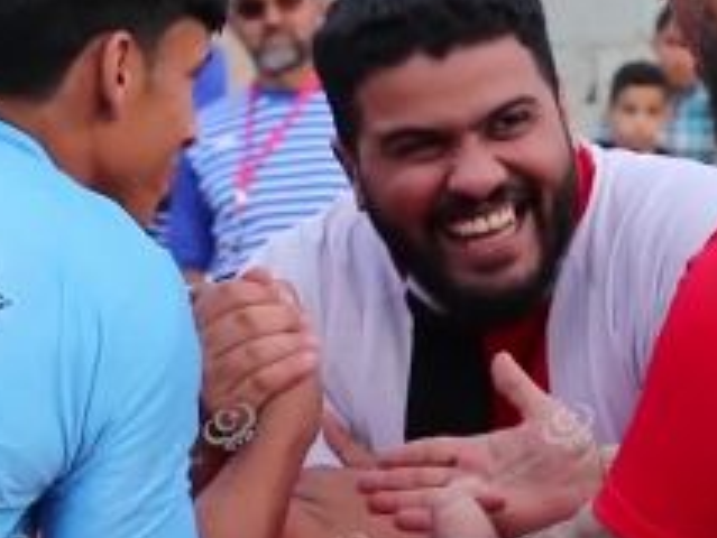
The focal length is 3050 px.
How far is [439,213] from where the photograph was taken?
11.9ft

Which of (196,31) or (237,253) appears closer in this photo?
(196,31)

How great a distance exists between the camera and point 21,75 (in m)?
2.72

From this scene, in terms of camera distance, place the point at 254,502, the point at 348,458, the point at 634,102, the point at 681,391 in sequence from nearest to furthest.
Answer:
the point at 681,391 < the point at 254,502 < the point at 348,458 < the point at 634,102

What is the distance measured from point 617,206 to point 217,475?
0.85 metres

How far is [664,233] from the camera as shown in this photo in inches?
144

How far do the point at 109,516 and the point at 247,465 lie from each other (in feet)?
1.32

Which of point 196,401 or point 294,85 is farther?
point 294,85

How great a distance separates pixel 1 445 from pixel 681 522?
558 mm

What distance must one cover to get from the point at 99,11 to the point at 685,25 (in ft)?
1.71

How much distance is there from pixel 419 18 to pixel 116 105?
994 mm

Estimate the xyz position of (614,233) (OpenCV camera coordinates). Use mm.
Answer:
(304, -42, 3667)

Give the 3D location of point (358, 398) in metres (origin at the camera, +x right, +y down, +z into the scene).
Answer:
(0.00, 0.16, 3.72)

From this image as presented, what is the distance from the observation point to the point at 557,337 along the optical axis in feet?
12.0

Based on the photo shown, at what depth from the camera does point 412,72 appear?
3.67 meters

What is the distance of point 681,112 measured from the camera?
9598 mm

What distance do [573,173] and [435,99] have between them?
191 millimetres

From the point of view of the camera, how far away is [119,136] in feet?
9.06

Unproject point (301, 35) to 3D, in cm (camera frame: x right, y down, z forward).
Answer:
(-15, -61, 793)

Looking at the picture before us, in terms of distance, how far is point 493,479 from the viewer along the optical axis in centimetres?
319

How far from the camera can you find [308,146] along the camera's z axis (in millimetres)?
7450

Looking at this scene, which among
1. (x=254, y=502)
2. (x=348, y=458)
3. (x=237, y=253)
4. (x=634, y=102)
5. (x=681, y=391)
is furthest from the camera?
(x=634, y=102)
